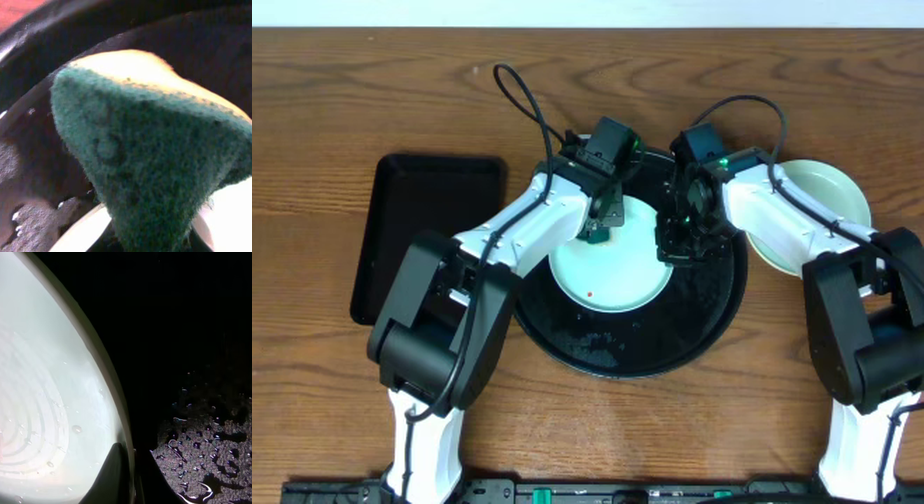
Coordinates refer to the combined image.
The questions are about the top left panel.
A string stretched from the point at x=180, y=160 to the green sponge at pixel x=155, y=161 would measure 7 millimetres.
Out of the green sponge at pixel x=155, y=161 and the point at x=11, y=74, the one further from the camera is the point at x=11, y=74.
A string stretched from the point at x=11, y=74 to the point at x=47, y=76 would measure 14 millimetres.
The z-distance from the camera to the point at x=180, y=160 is 62 millimetres.
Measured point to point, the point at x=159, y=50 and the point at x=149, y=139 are 54 millimetres apart.
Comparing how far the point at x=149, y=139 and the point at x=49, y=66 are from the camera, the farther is the point at x=49, y=66.
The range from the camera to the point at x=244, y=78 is 96 millimetres.
